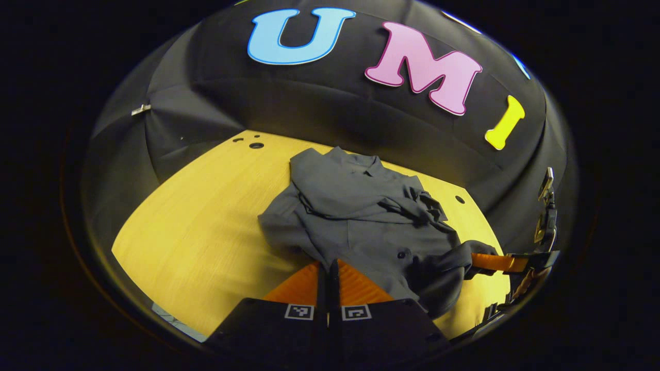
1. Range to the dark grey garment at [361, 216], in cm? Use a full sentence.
Relative to the camera, the dark grey garment at [361, 216] sits at a depth of 33.3 cm.
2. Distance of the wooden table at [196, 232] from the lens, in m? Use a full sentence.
Looking through the camera, the wooden table at [196, 232] is about 0.224 m away.
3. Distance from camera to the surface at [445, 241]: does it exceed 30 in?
No.
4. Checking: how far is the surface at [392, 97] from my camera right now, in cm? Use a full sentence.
Relative to the camera, the surface at [392, 97] sits at a depth of 39.9 cm.
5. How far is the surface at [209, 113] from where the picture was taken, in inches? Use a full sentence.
The z-distance from the camera to the surface at [209, 113] is 19.2 in.
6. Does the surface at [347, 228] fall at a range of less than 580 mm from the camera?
Yes.
